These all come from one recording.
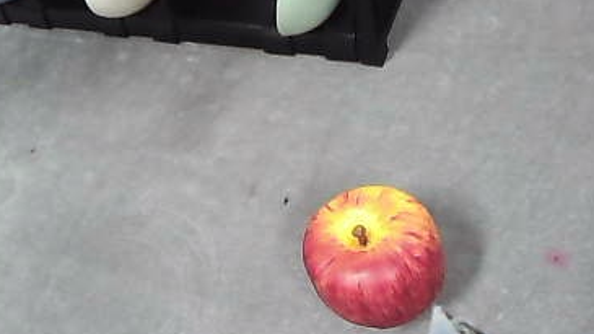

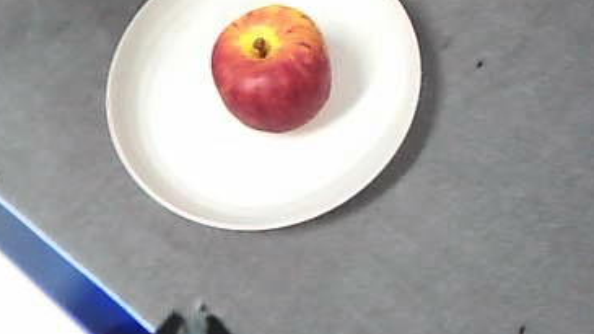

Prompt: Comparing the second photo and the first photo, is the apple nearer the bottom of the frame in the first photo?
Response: yes

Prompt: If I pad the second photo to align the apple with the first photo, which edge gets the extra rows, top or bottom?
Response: top

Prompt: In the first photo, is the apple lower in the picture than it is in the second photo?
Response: yes

